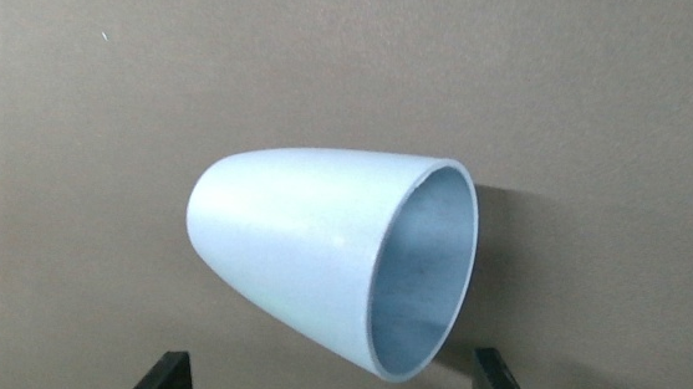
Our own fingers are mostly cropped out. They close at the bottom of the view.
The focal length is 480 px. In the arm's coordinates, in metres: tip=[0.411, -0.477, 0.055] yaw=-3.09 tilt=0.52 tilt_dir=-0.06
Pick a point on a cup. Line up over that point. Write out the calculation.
Cup: pixel (351, 244)
Going straight down, the gripper lands at: (410, 331)
Gap right in the image ≈ 0.022 m (measured in the arm's xy plane; from this camera angle, the point appears left of the landing spot)
Gap up in the image ≈ 0.051 m
Image right, in the arm's axes = (cos(yaw), sin(yaw)) = (cos(-3.09), sin(-3.09)) = (-0.999, -0.052)
Image up, in the arm's axes = (-sin(yaw), cos(yaw)) = (0.052, -0.999)
Move = gap right * image right + gap up * image up = 0.022 * (-0.999, -0.052) + 0.051 * (0.052, -0.999) = (-0.019, -0.052) m
New position = tip + move = (0.411, -0.477) + (-0.019, -0.052) = (0.392, -0.529) m
Length of the move = sqrt((-0.019)^2 + (-0.052)^2) = 0.055 m
Already lined up (within 0.02 m)? 0.055 >= 0.02, so no
